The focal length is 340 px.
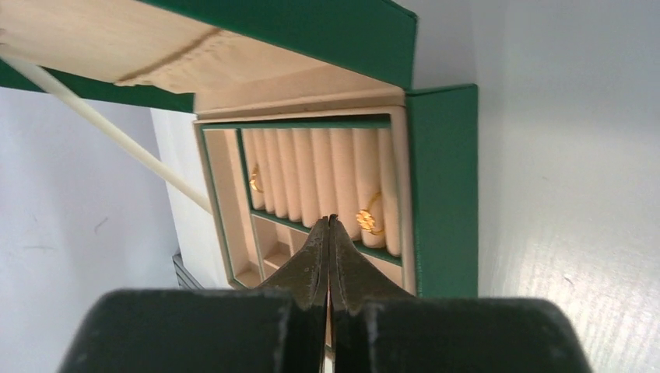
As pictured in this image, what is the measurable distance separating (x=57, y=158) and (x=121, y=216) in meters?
0.151

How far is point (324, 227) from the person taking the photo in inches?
5.21

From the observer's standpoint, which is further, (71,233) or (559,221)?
(71,233)

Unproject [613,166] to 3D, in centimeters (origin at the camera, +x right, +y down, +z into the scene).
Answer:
(11.6, -0.8, 13.7)

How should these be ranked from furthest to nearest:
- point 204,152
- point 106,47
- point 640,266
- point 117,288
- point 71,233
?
point 117,288
point 71,233
point 204,152
point 106,47
point 640,266

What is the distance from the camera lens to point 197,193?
30.3 cm

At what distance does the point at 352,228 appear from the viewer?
18.7 centimetres

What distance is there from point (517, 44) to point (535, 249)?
0.100 m

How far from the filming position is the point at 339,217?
0.194 metres

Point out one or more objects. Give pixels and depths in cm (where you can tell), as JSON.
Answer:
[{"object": "ring rolls", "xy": [328, 183]}, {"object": "green jewelry box", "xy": [440, 194], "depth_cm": 15.9}]

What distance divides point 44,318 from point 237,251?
561 mm

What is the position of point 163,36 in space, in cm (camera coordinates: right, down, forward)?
(-7.7, -6.9, 15.2)

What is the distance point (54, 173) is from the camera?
22.52 inches

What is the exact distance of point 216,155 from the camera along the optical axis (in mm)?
299

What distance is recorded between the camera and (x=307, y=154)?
0.200 m

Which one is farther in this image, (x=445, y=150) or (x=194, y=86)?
(x=194, y=86)

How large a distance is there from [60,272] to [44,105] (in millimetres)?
304

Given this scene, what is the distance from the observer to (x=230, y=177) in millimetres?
303
